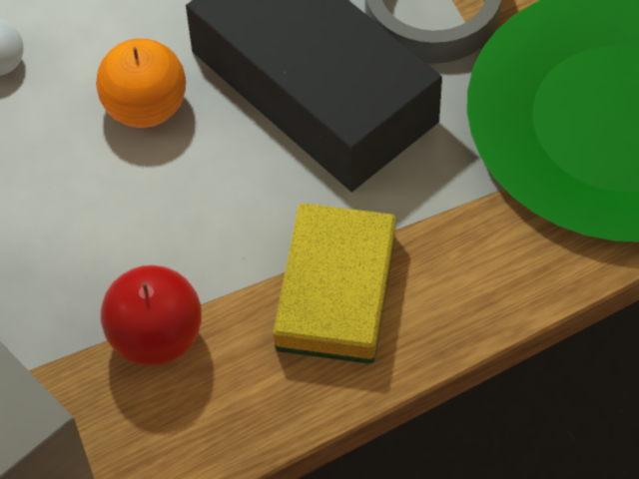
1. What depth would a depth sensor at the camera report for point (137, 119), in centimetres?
About 115.7 cm
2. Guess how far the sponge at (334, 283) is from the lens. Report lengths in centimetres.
About 109.0 cm
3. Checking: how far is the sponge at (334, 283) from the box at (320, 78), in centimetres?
About 14.4 cm
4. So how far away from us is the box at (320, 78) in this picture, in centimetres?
About 113.9 cm
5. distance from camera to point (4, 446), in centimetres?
About 96.5 cm
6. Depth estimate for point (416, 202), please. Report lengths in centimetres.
About 115.1 cm
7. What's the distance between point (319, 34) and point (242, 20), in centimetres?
About 5.4 cm
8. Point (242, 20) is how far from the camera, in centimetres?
About 116.6 cm
